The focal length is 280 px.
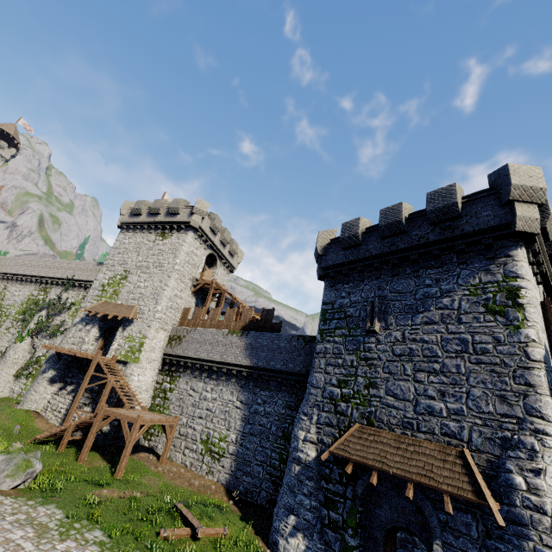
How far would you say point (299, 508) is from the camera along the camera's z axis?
12.5 m

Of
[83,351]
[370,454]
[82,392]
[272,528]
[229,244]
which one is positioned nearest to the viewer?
[370,454]

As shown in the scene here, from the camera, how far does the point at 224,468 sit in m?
18.1

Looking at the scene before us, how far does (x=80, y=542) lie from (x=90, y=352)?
18.9 m

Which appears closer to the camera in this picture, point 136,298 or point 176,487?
point 176,487

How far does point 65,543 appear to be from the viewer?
9766mm

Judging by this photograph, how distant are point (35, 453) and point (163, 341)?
36.5 feet

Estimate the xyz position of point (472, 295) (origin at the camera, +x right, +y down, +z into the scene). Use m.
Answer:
(8.18, 0.81, 11.51)

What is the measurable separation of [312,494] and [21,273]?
44640 millimetres

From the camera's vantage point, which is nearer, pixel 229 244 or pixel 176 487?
pixel 176 487

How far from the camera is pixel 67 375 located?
2503 centimetres

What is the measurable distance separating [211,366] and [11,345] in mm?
25977

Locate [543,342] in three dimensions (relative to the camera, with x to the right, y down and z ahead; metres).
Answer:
(9.60, 2.40, 9.89)

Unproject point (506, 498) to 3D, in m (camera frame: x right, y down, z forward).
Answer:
(6.95, 6.71, 8.31)

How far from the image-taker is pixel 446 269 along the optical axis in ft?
41.8

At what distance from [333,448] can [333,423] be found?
4.77 ft

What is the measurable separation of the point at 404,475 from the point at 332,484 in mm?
3899

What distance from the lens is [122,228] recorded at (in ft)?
104

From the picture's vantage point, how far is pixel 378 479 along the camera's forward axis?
11109mm

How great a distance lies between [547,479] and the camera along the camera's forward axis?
7.95m

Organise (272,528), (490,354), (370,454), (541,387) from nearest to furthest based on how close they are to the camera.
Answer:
(541,387), (490,354), (370,454), (272,528)

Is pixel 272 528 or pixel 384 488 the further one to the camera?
pixel 272 528

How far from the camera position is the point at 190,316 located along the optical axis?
2922 cm
